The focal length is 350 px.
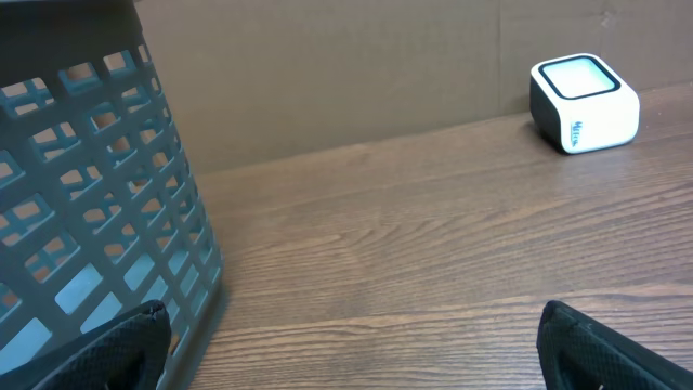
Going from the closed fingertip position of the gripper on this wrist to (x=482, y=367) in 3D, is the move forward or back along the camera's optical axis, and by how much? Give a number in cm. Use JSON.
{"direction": "forward", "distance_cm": 15.0}

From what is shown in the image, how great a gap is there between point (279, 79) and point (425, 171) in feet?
0.996

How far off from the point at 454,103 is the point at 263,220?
0.369 meters

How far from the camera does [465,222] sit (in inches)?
15.02

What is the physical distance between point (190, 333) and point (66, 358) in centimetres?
25.5

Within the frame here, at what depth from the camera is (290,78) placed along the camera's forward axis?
23.75 inches

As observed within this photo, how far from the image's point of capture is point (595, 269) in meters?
0.292

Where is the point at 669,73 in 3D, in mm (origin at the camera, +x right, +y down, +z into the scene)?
(495, -190, 536)

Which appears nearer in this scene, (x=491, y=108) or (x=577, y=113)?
(x=577, y=113)

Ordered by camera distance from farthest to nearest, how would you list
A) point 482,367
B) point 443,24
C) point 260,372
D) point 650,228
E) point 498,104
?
1. point 498,104
2. point 443,24
3. point 650,228
4. point 260,372
5. point 482,367

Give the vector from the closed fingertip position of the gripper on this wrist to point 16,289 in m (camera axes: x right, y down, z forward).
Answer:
(-0.154, 0.010, 0.067)

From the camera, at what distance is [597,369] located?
0.066 meters

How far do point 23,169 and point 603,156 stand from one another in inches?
21.02

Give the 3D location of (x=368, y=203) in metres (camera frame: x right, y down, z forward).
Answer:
(0.026, 0.009, 0.458)

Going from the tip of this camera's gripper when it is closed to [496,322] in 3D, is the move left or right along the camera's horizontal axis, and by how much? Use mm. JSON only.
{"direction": "right", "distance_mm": 116}

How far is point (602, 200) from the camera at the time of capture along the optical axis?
1.176 feet

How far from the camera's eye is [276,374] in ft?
0.915

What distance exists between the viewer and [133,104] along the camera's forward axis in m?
0.254

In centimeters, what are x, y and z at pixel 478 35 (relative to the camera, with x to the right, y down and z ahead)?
(19.9, -24.8, 53.7)

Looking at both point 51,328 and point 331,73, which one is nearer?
point 51,328

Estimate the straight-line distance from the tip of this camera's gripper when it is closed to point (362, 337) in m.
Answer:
0.212

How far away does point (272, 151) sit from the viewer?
679mm

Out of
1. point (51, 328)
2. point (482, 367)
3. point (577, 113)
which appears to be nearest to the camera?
point (51, 328)

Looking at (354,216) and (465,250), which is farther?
(354,216)

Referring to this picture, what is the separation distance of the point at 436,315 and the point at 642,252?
0.600 ft

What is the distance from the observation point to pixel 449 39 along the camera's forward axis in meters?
0.545

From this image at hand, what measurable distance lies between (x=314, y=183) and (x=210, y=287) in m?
0.249
